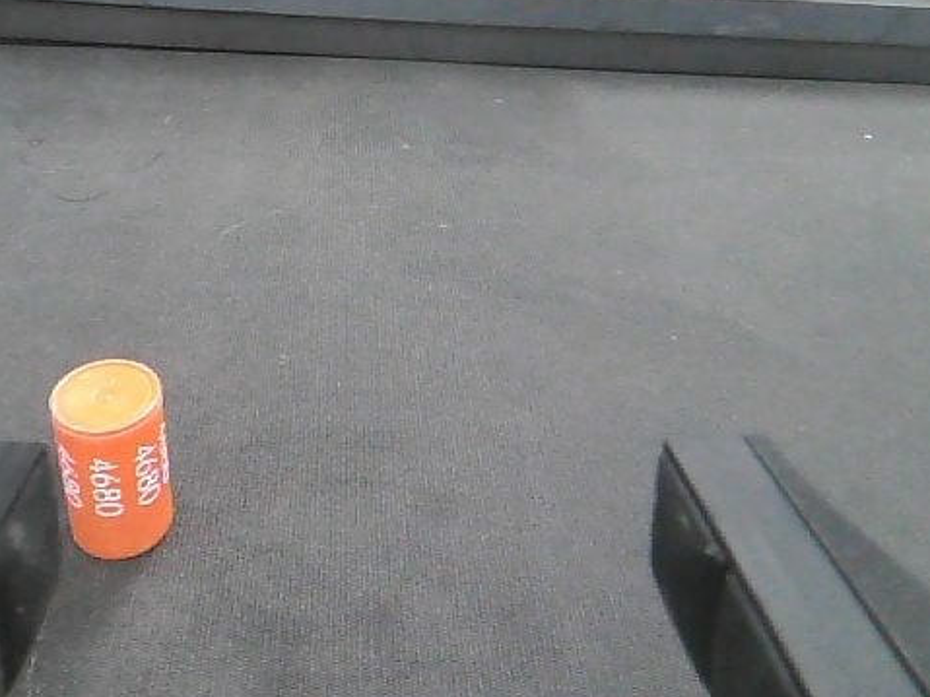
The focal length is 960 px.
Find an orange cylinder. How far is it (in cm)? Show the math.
Location: (107, 412)
Endpoints: (103, 362), (122, 557)
Apparent span = √((122 - 103)² + (557 - 362)²) = 196 px
Actual span ≈ 8.5 cm
Depth = focal length · actual span / apparent span = 960 · 8.5 / 196 = 41.6 cm
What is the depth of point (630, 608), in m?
0.41
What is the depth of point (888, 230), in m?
0.68
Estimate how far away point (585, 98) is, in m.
0.84
